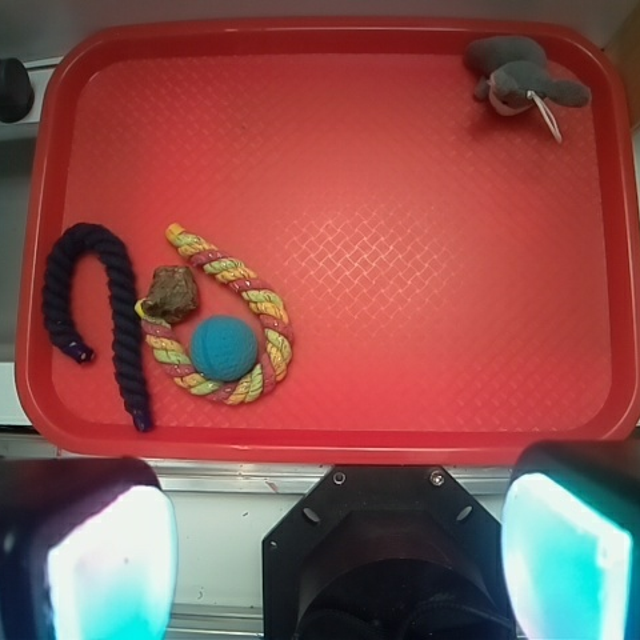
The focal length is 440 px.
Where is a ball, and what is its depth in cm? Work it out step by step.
Position in the image: (223, 347)
Opposite edges: (191, 348), (256, 348)
Apparent size = 256 - 191 = 65 px
Physical size ~ 4.0 cm
Distance from the camera = focal length * physical size / apparent size = 440 * 4.0 / 65 = 27.1 cm
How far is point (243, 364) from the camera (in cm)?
26.9
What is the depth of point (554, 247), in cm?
29.2
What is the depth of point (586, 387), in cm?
28.2
